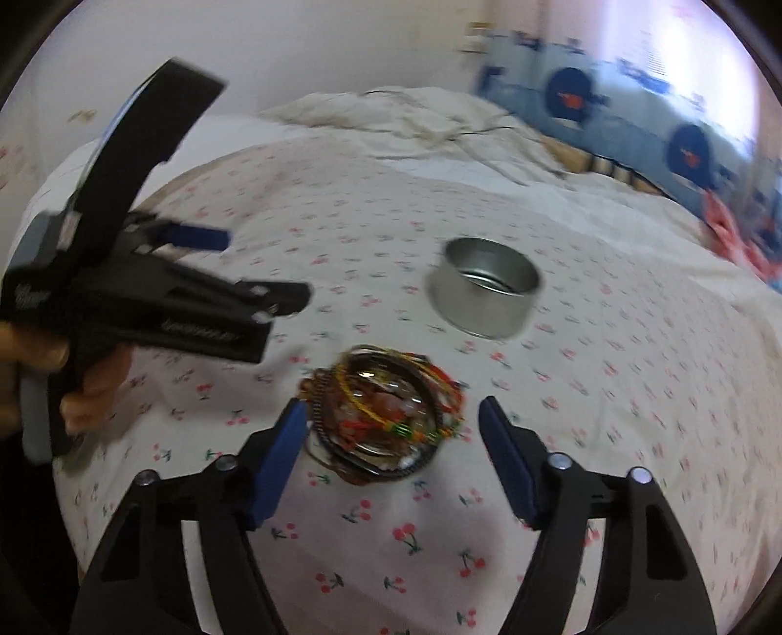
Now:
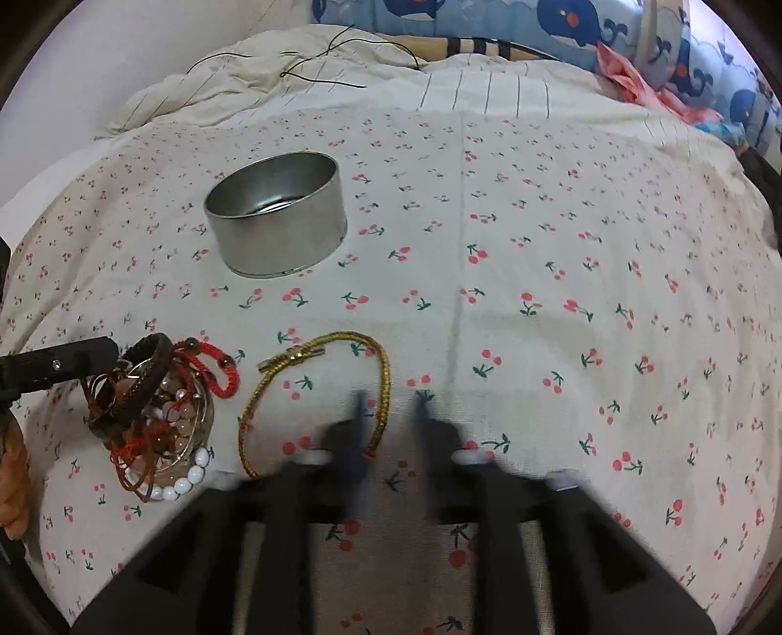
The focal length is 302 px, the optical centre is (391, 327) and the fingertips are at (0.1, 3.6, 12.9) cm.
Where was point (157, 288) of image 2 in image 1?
[366, 298]
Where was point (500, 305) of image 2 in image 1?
[622, 405]
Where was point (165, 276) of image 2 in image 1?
[372, 292]
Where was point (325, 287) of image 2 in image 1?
[519, 360]
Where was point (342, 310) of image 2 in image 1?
[535, 380]
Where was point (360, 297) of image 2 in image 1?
[545, 375]
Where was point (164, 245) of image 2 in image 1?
[362, 261]
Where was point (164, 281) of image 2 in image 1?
[374, 296]
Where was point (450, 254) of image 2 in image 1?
[597, 364]
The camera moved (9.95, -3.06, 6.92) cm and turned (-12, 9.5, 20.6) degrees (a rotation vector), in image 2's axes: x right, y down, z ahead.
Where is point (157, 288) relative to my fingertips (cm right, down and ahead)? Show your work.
Same point in image 1: (366, 298)
Lens distortion: too large to triangulate
Depth ≈ 18.2 cm
Right of the camera ≈ -18.5 cm
Down from the camera ≈ -3.1 cm
Offset = (right, down, depth) - fingertips = (-18.5, -3.1, 18.2) - (0.1, 3.6, 12.9) = (-18.6, -6.7, 5.3) cm
Between the fingers? no
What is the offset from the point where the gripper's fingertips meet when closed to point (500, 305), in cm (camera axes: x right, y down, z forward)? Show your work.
Same point in image 1: (622, 405)
Lens distortion: too large to triangulate
Depth ≈ 14.6 cm
Right of the camera ≈ 5.5 cm
Down from the camera ≈ -1.1 cm
Offset = (right, down, depth) - fingertips = (5.5, -1.1, 14.6) - (0.1, 3.6, 12.9) = (5.4, -4.7, 1.7) cm
Between the fingers? no
